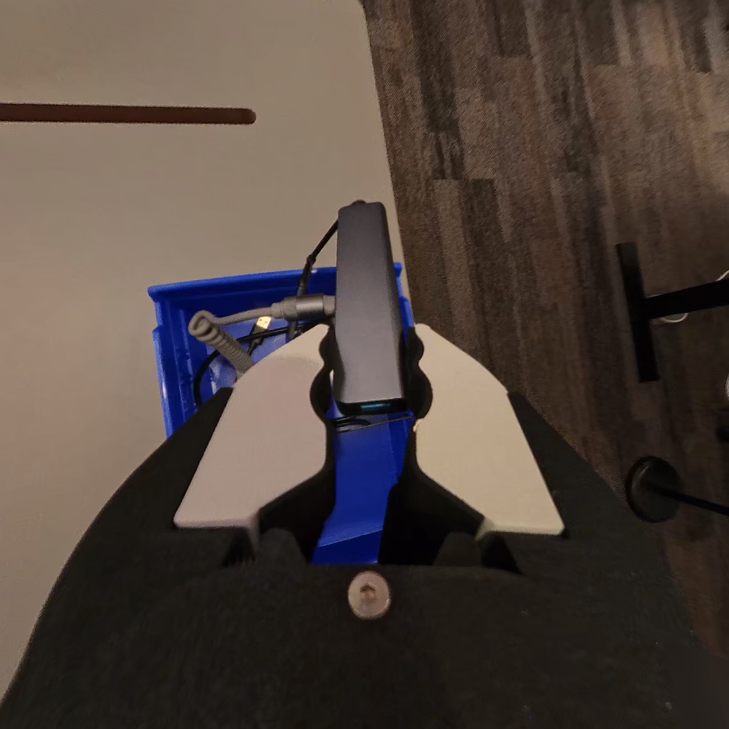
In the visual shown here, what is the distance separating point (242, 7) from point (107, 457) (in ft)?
1.739

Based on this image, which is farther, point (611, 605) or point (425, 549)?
point (425, 549)

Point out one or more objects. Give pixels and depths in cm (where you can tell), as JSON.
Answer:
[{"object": "thin black cable", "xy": [313, 255]}, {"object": "grey coiled cable", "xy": [217, 331]}, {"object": "dark grey USB hub", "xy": [367, 299], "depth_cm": 14.3}, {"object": "blue bin", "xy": [226, 295], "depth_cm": 31.1}, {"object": "loose USB plug", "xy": [264, 323]}]

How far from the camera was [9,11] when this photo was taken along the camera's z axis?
0.356 metres

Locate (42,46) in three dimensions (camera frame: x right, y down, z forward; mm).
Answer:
(-337, -334, 361)

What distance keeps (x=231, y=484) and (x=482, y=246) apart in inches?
53.68

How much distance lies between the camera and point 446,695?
42 mm

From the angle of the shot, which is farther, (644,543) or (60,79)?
(60,79)

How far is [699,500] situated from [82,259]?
1.744 m

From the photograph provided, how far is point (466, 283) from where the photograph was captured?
124.6cm

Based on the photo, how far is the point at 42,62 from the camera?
0.360 metres

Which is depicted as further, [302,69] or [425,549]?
[302,69]

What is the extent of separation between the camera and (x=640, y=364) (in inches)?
53.56

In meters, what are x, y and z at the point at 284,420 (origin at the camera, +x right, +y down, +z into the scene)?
(-0.019, 0.013, 0.084)

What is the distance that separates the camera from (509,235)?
1.288 metres

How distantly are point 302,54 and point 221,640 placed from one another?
0.558m

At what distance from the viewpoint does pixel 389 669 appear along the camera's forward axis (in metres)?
0.043

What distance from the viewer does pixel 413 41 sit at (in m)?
1.256
